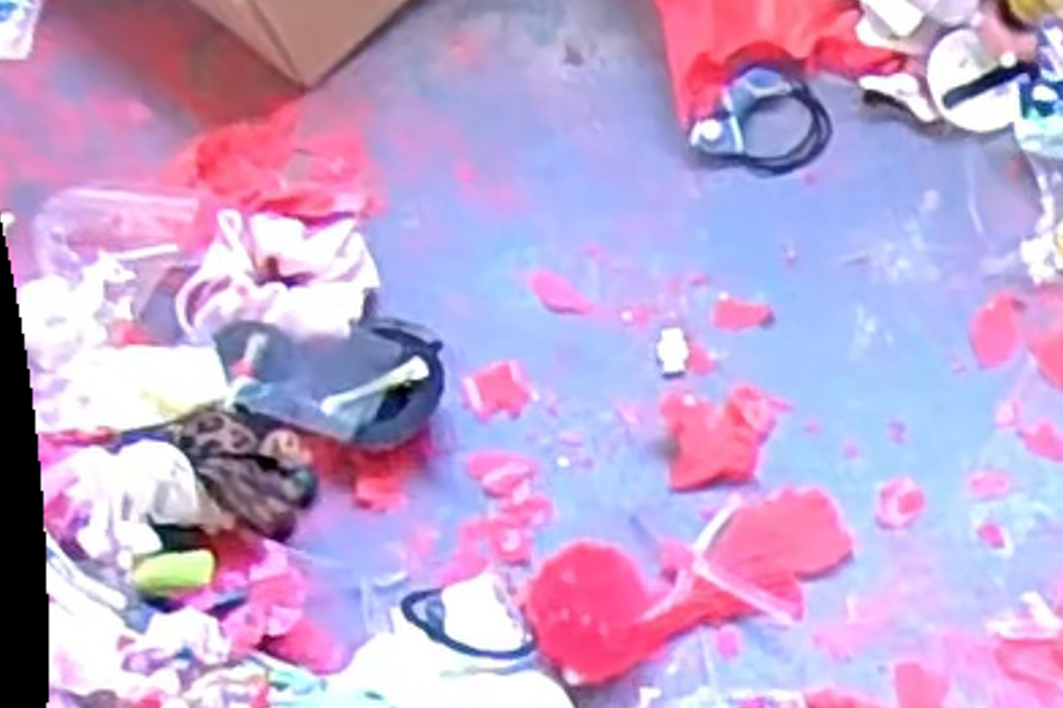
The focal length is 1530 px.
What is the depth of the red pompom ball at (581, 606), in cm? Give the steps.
Edges: (588, 541), (588, 688)
True span ~ 5.5 cm
Span in pixels = 688 - 541 = 147 px
Distance = focal length * true span / span in pixels = 1530 * 5.5 / 147 = 57.2 cm
